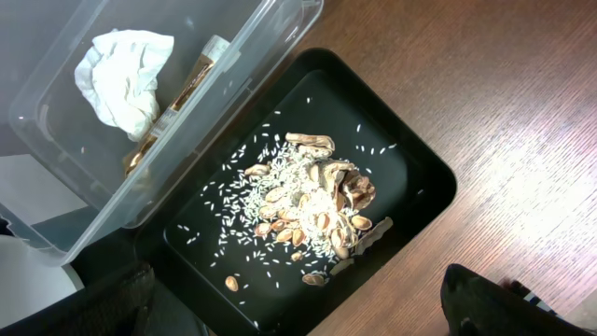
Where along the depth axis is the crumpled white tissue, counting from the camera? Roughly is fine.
11 inches.
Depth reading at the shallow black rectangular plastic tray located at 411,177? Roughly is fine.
12 inches.
